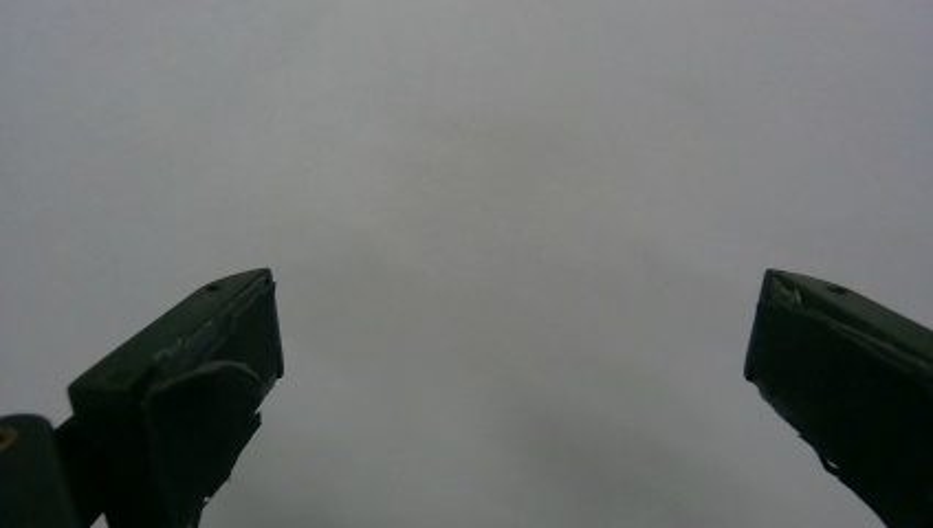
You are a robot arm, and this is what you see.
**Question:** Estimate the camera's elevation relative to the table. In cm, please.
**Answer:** The camera is 15.8 cm above the table.

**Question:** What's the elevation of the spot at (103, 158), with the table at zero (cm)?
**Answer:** Relative to the table, the height of the spot at (103, 158) is 0.0 cm.

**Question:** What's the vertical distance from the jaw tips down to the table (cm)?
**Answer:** The tool tip's height over the table is 5.3 cm.

